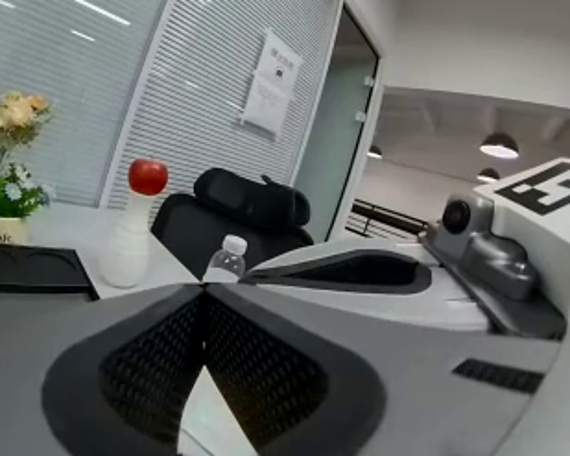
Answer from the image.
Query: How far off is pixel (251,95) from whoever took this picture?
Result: 122.9 cm
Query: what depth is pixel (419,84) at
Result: 228.1 cm
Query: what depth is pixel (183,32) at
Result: 83.1 cm
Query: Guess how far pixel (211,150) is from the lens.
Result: 118.5 cm
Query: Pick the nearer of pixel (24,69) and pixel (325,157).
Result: Pixel (24,69)
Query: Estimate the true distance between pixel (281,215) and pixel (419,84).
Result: 221.4 cm
